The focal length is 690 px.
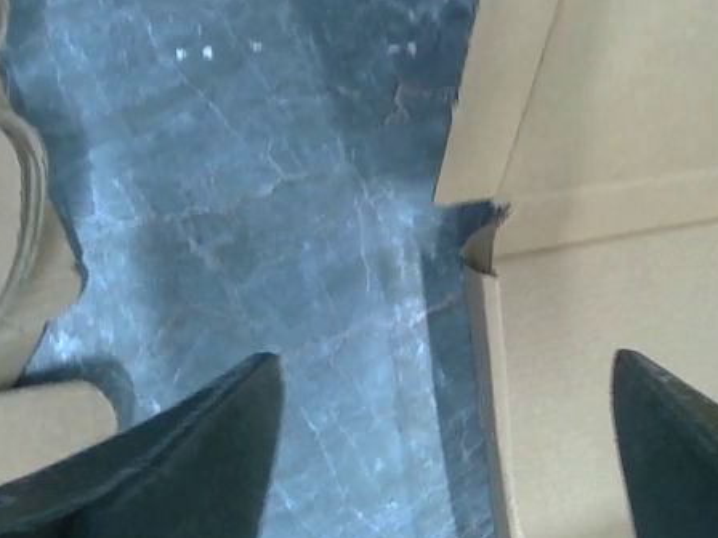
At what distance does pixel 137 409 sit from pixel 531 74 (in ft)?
0.479

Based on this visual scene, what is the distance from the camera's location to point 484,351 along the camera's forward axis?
8.16 inches

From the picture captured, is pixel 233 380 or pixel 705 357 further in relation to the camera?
pixel 705 357

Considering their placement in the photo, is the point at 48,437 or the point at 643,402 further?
the point at 48,437

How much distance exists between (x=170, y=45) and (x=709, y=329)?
8.38 inches

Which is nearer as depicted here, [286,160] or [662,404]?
[662,404]

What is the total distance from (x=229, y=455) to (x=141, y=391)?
0.347 feet

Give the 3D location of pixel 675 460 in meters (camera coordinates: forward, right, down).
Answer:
(0.101, 0.049, 0.030)

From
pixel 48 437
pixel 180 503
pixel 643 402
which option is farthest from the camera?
pixel 48 437

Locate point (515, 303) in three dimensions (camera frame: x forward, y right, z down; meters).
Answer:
(0.234, 0.054, 0.012)

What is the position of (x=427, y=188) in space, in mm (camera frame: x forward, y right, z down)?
(224, 23, -26)

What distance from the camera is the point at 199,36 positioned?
0.671ft

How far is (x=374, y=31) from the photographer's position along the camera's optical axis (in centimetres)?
21.5

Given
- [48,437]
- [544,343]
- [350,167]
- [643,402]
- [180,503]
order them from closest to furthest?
[180,503], [643,402], [48,437], [350,167], [544,343]

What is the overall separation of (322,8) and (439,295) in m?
0.096

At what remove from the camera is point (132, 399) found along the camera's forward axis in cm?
21.2

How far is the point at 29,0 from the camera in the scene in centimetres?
19.5

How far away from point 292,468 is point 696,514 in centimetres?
15.2

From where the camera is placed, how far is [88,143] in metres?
0.202

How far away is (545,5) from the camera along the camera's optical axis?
146 mm

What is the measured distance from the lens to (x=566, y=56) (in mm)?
161

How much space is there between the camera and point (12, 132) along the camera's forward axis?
167 mm

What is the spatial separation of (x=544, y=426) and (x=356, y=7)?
0.154 meters
